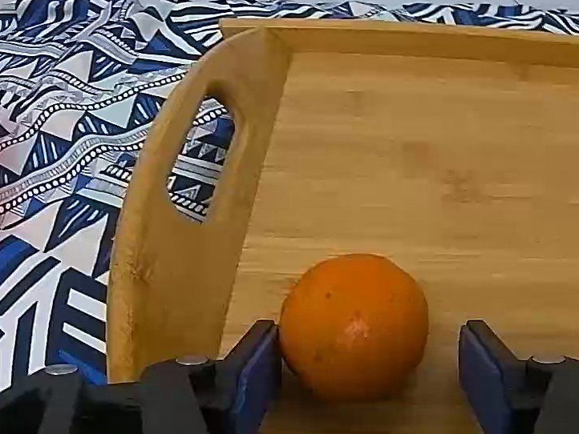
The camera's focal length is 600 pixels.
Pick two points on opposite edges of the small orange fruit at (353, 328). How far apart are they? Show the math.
True span: about 3.9 cm
Endpoints: (353, 254), (353, 400)
Apparent span = 400 - 254 = 146 px
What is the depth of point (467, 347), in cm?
13.1
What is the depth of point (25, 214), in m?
0.235
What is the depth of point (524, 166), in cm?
25.1
